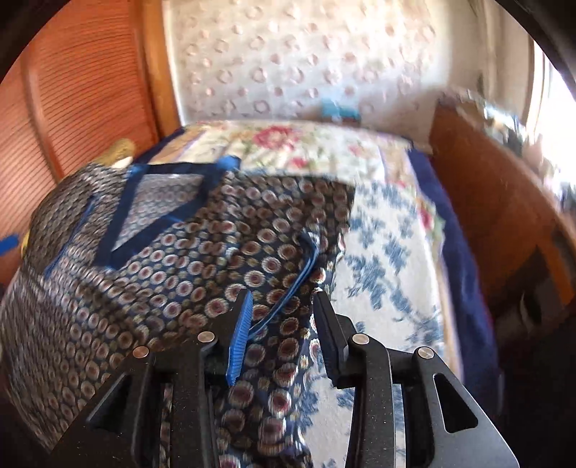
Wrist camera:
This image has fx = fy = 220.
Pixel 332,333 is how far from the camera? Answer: ~8.0cm.
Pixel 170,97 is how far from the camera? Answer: ~166.7cm.
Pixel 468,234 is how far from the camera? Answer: ~102.9cm.
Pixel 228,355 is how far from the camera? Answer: ~6.7cm.
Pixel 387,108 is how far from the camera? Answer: ~150.7cm.
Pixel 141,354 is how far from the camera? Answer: ~6.1cm.
